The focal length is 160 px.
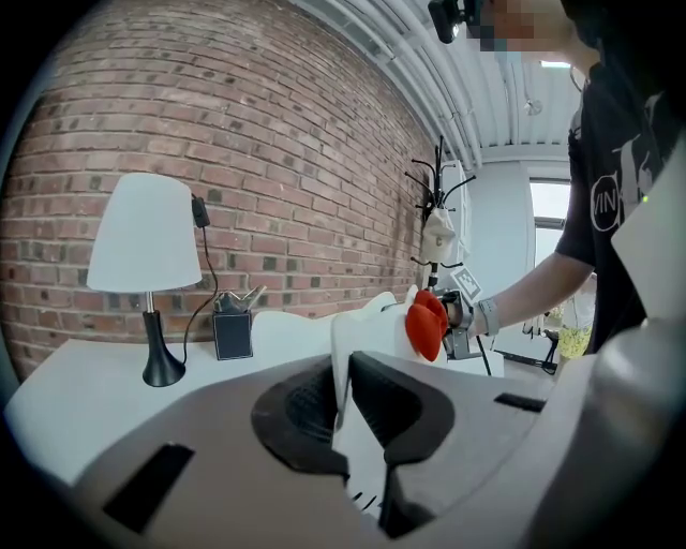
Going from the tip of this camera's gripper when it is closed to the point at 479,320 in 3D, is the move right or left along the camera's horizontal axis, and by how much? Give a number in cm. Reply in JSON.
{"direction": "right", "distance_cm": 24.1}

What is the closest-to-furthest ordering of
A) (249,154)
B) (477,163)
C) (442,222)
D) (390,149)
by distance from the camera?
(249,154) → (442,222) → (390,149) → (477,163)

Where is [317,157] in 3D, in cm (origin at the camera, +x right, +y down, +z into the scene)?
(-10.3, -45.0, 54.1)

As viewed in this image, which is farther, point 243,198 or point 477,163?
point 477,163

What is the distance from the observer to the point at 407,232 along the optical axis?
109.0 centimetres

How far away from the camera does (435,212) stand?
0.687 m

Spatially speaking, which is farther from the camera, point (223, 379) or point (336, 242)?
point (336, 242)

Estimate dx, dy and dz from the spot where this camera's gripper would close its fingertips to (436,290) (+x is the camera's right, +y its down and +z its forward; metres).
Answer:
(0.159, -0.024, 0.160)

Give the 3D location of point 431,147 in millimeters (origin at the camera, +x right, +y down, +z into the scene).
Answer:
(947, -1379, 1375)

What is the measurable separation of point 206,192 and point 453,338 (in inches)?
25.27

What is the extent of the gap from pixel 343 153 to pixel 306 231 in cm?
40.5

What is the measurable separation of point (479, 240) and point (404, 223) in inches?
57.77

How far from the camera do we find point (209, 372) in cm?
25.5

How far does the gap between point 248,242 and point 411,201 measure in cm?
110.9

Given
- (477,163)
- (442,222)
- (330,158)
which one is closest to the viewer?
(330,158)

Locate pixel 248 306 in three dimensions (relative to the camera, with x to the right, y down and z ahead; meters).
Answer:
(-0.229, 0.077, 0.348)

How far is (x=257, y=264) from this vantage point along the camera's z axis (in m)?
0.459

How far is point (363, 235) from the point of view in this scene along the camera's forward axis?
771 millimetres

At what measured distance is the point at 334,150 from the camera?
1.925 ft

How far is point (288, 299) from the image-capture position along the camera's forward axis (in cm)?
54.6

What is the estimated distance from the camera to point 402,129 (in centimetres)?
94.5

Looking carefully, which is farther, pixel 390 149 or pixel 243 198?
pixel 390 149

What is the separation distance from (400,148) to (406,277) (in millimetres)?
931

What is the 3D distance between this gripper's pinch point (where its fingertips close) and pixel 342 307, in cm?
63.0

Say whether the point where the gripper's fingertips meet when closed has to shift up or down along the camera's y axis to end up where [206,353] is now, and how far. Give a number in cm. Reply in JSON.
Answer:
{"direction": "down", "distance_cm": 14.7}

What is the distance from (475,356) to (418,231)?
1.183m

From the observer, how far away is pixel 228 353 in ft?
1.027
